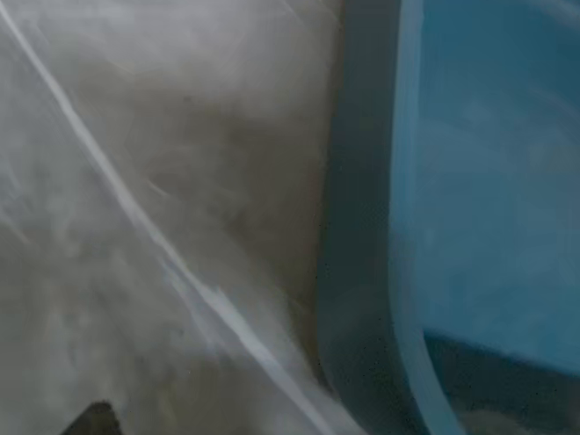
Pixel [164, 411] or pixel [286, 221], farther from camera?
pixel [286, 221]
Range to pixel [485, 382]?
approx. 23.0 centimeters
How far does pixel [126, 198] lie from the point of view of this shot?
approx. 18.7 centimeters
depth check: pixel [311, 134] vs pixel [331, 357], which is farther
pixel [311, 134]
